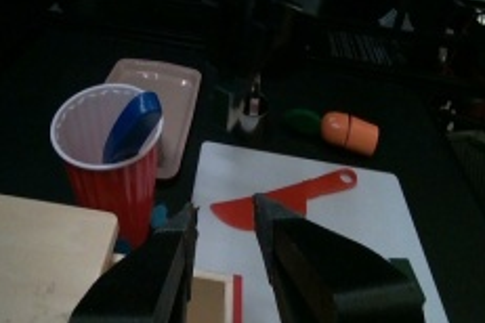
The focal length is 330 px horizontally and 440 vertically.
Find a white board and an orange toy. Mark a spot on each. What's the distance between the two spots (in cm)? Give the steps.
White board: at (339, 221), depth: about 35.4 cm
Orange toy: at (349, 131), depth: about 40.4 cm
Difference across the image: about 8.4 cm
Depth difference = 40.4 - 35.4 = 5.0 cm
Total distance = sqrt(difference across the image^2 + depth difference^2) = sqrt(8.4^2 + 5.0^2) = 9.8 cm
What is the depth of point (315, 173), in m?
0.40
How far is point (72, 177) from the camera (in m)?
0.26
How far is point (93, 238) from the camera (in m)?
0.20
